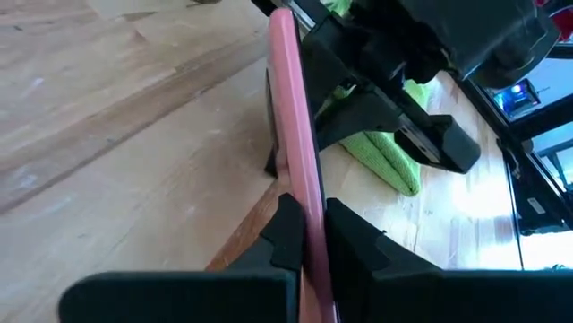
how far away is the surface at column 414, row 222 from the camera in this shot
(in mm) 259mm
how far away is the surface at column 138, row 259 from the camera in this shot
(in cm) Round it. 12cm
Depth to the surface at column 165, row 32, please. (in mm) 184mm
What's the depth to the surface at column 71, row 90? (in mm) 134mm
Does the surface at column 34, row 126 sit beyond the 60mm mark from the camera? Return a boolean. true
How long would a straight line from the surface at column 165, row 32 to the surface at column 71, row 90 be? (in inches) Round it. 3in
